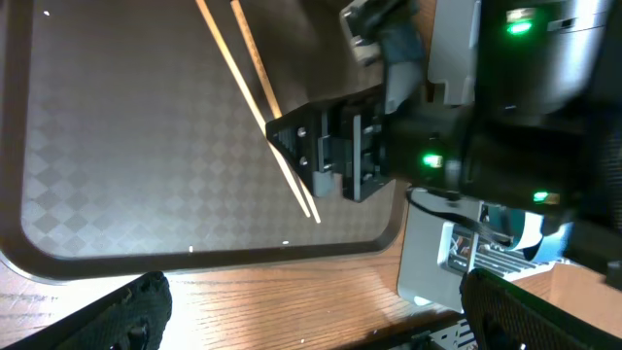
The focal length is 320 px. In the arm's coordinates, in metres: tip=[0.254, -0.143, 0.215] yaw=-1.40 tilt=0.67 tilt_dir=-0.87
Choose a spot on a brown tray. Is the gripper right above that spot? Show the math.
Brown tray: pixel (146, 189)
Spot straight below the gripper: (169, 184)
Error right in the image ≈ -0.019 m
Error up in the image ≈ -0.002 m
Image right, in the arm's axes = (cos(yaw), sin(yaw)) = (cos(-1.40), sin(-1.40)) = (0.170, -0.985)
Image up, in the arm's axes = (-sin(yaw), cos(yaw)) = (0.985, 0.170)
Move = error right × image right + error up × image up = -0.019 × (0.170, -0.985) + (-0.002) × (0.985, 0.170) = (-0.005, 0.018) m
Target = tip + move = (0.254, -0.143) + (-0.005, 0.018) = (0.249, -0.125) m
Length of the move = √((-0.005)² + 0.018²) = 0.019 m
Lined up (within 0.02 m)? 0.019 < 0.02, so yes
